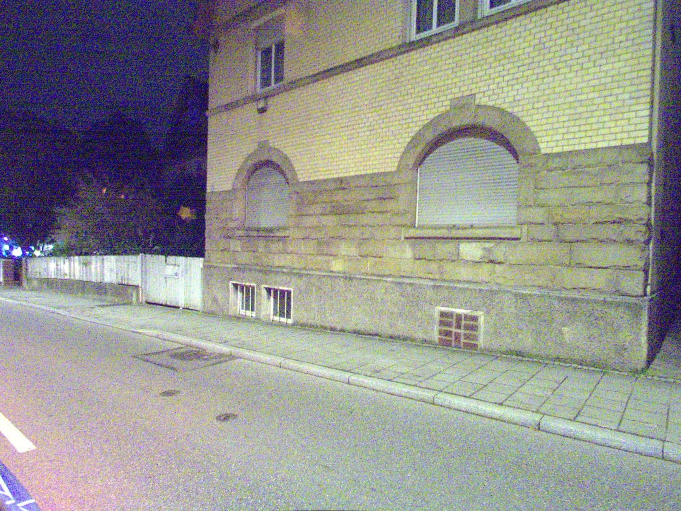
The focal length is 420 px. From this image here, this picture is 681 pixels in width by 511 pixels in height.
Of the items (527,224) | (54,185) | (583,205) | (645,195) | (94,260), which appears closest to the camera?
(645,195)

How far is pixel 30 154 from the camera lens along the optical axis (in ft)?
89.2

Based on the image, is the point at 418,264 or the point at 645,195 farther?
the point at 418,264

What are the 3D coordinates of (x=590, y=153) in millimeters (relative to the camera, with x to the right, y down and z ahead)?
(3115, -1240, 5386)

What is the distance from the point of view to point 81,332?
8.66 m

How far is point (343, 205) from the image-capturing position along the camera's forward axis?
7.91 metres

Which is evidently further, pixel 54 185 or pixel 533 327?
pixel 54 185

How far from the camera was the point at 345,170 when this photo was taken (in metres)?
7.91

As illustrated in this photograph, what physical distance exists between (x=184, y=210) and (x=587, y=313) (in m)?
21.3

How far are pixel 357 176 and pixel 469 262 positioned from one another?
2.56 meters

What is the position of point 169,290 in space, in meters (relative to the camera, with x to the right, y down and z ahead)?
(-4.95, 0.98, 12.11)

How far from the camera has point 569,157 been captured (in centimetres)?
552

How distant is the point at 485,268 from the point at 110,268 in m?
13.1

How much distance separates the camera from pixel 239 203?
32.9ft

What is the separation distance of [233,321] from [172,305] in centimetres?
343

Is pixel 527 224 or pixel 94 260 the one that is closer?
pixel 527 224

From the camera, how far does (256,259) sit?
9.48 meters

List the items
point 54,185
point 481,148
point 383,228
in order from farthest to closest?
point 54,185, point 383,228, point 481,148

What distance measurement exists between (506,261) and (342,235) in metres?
2.98

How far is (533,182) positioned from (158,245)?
16.3 meters

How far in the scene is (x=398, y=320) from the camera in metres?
7.06

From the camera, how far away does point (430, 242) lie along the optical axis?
6766 millimetres

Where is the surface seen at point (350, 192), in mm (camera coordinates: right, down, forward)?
(177, -1118, 7789)
